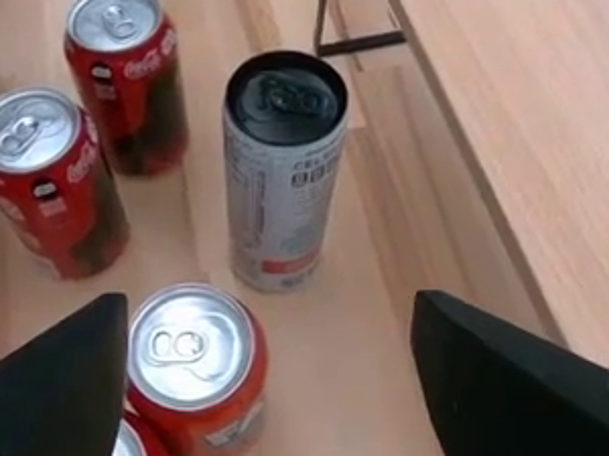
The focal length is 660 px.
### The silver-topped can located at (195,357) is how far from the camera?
Approximately 0.272 meters.

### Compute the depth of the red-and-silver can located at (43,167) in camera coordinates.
Approximately 0.324 meters.

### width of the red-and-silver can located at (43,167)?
Approximately 0.059 meters.

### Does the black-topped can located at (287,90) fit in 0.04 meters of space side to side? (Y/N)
N.

